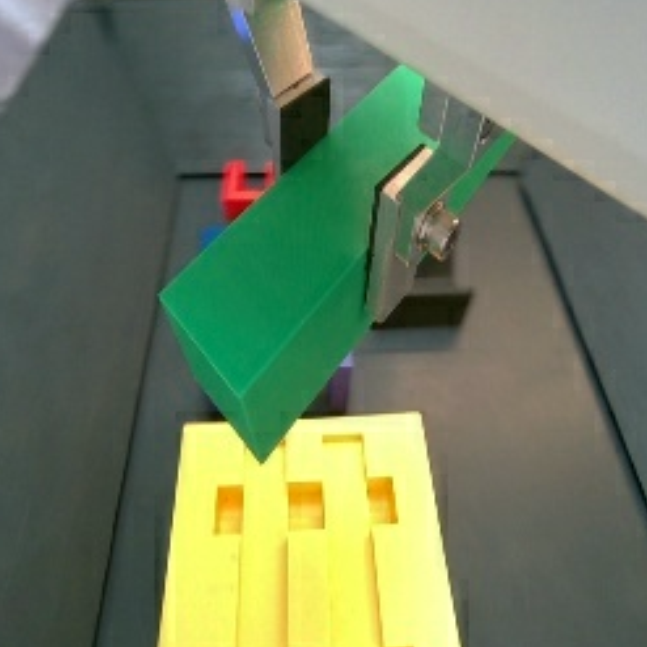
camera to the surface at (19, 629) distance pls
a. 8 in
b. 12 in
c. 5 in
b
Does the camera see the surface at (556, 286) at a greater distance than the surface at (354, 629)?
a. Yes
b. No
a
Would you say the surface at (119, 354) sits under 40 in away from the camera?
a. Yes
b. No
a
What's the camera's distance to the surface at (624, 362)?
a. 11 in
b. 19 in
b
